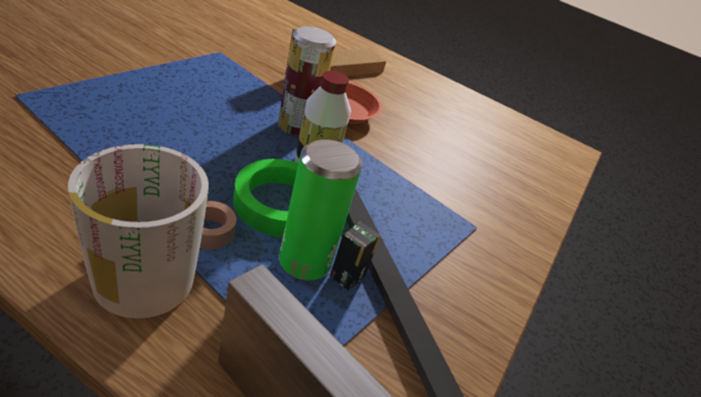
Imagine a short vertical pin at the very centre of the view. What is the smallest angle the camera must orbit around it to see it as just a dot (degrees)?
About 52°.
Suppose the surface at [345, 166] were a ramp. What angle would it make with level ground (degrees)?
About 1°.
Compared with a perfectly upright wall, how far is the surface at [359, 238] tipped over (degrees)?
About 89°.
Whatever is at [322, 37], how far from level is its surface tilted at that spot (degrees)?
About 0°.
